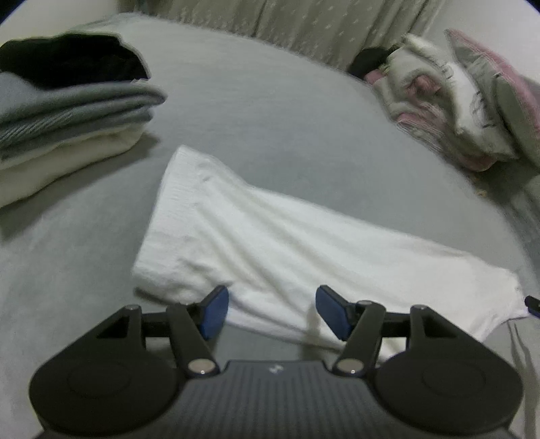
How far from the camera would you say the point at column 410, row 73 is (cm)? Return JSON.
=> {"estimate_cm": 65.3}
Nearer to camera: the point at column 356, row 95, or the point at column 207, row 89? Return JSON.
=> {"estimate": "point at column 207, row 89"}
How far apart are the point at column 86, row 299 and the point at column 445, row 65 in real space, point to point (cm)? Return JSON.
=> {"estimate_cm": 113.3}
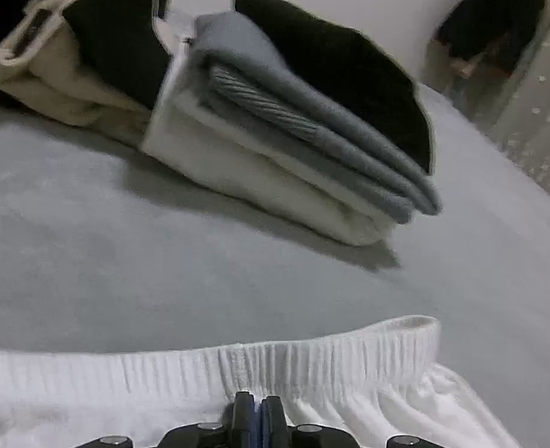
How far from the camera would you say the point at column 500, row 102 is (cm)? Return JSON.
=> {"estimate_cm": 226.7}
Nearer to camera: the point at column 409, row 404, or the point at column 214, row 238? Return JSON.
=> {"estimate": "point at column 409, row 404"}
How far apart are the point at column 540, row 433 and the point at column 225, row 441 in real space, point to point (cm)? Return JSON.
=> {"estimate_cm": 23.2}
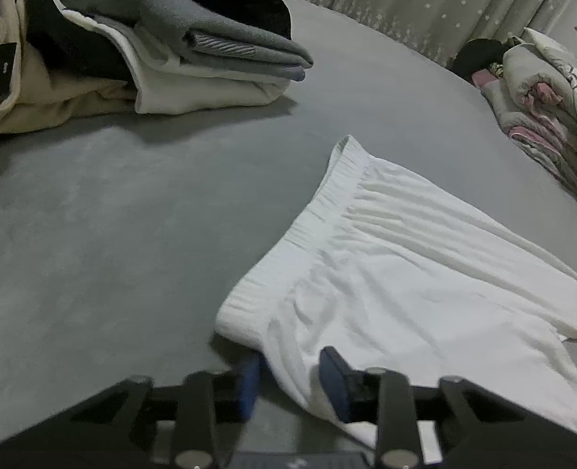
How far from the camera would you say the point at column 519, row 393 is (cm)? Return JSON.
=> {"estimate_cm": 19.7}
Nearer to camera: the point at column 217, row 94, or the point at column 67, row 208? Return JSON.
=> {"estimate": "point at column 67, row 208"}
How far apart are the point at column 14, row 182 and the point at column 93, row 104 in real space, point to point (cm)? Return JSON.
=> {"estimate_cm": 9.6}
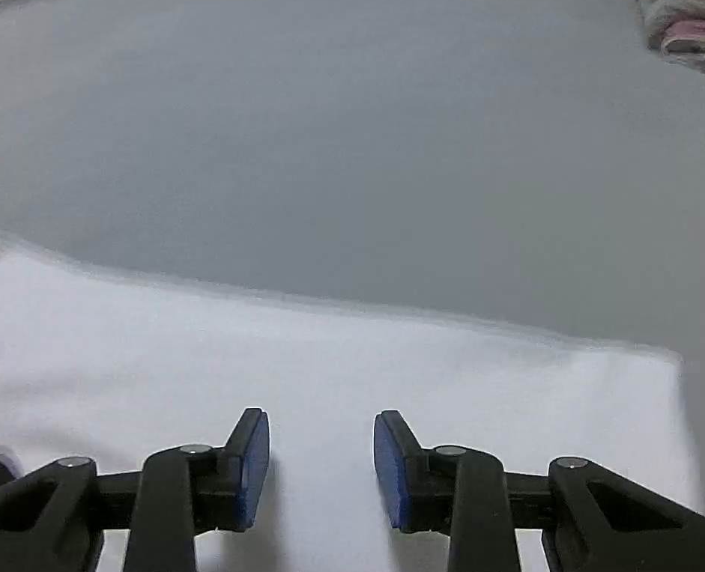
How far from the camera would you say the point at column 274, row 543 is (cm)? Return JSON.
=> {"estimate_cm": 14.7}
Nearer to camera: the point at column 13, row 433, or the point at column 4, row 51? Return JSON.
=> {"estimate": "point at column 13, row 433"}
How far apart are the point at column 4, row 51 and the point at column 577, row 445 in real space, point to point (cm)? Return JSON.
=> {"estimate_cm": 83.7}
